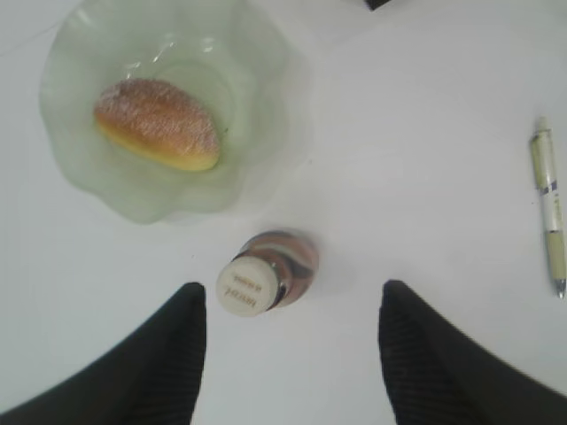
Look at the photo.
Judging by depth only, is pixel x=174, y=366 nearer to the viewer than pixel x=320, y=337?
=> yes
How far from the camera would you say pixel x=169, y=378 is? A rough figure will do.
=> Maybe 9 centimetres.
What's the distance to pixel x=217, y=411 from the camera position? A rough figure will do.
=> Pixel x=217, y=411 sits about 40 centimetres away.
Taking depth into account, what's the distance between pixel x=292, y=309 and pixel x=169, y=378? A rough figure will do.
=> 31 centimetres
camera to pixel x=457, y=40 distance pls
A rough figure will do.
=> Close to 38 centimetres.
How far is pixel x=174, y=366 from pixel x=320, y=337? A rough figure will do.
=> I'd say 31 centimetres.
